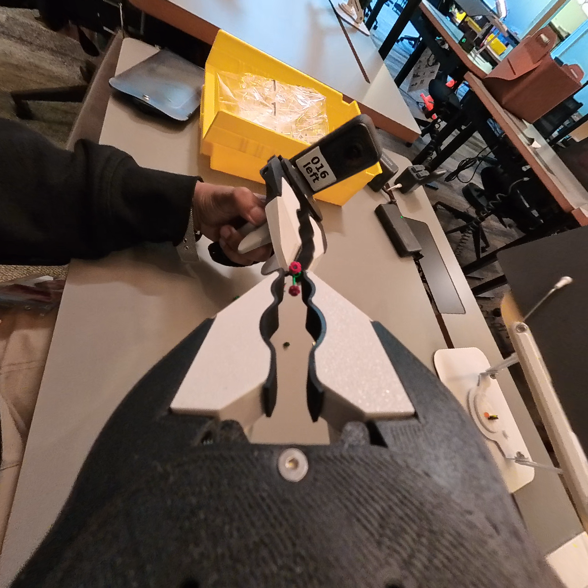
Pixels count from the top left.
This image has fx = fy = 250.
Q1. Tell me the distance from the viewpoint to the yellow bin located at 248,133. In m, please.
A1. Around 0.345 meters

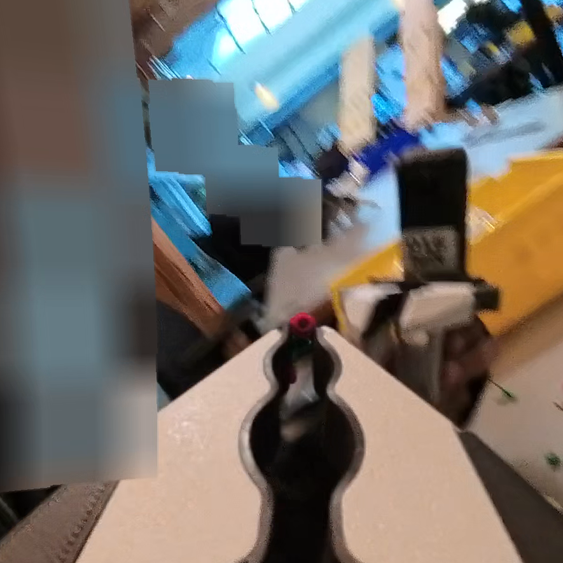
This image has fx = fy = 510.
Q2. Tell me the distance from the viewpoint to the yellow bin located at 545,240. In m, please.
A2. Around 0.484 meters

